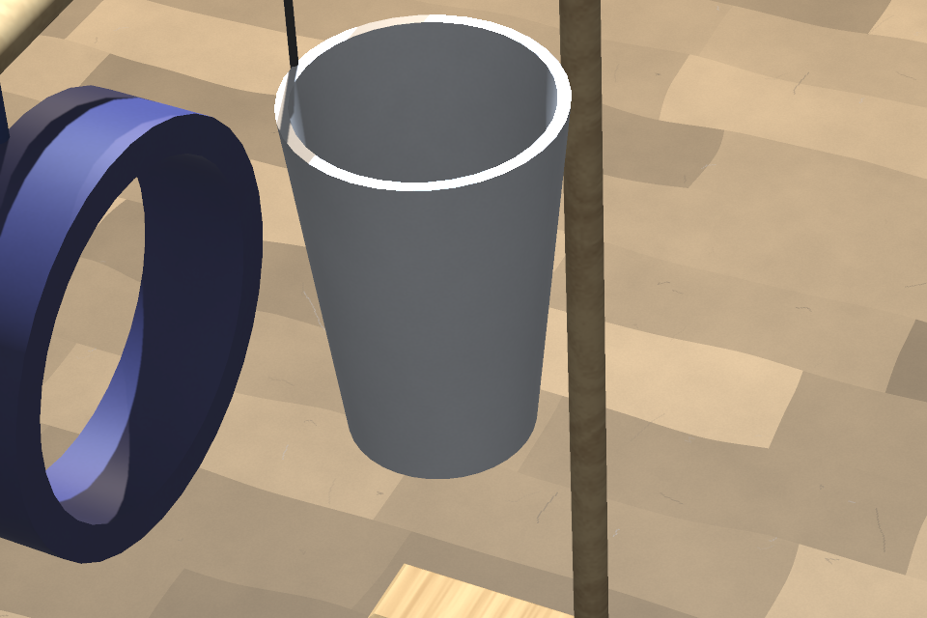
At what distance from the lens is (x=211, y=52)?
129.8 centimetres

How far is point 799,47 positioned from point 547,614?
1.229ft

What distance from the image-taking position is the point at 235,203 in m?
0.59

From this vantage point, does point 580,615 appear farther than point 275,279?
No

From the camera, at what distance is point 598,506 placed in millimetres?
940

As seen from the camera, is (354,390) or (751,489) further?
(751,489)

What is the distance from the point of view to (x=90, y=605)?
1037mm

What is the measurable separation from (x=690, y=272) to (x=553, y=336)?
0.07 m

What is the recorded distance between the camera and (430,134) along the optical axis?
2.236ft

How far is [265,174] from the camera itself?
1.23 meters

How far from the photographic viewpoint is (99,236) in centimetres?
120.0

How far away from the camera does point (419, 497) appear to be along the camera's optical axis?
1072mm

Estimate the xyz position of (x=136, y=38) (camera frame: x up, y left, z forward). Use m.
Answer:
(0.124, 0.149, 1.310)

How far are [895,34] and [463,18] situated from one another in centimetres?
65.4

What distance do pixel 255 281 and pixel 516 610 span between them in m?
0.42

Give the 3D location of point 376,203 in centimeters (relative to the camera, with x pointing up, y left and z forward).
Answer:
(2.3, 1.9, 62.1)

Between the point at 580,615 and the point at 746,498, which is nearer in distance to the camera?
the point at 580,615
